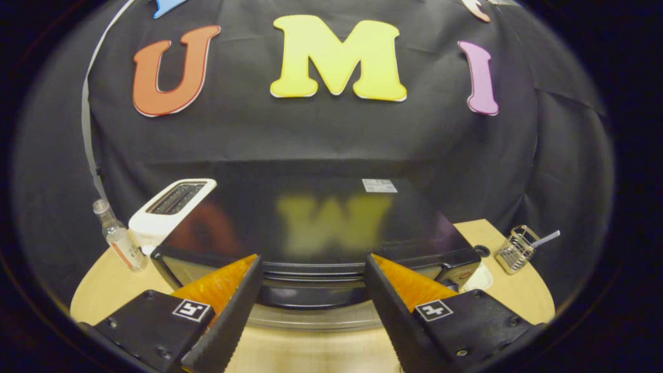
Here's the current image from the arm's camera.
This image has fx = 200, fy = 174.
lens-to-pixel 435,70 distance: 17.1 in.
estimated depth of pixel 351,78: 17.3 in.
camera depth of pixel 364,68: 17.0 in.
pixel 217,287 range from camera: 3.5 in.
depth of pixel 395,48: 16.2 in.
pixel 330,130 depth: 19.2 in.
